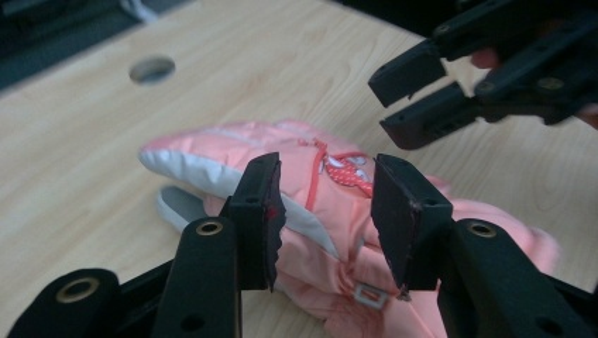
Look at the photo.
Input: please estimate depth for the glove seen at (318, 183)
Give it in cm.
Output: 16.9
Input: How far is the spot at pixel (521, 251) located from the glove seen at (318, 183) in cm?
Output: 11.4
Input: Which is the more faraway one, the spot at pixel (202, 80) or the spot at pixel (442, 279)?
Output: spot at pixel (202, 80)
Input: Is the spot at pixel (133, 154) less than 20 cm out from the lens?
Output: no
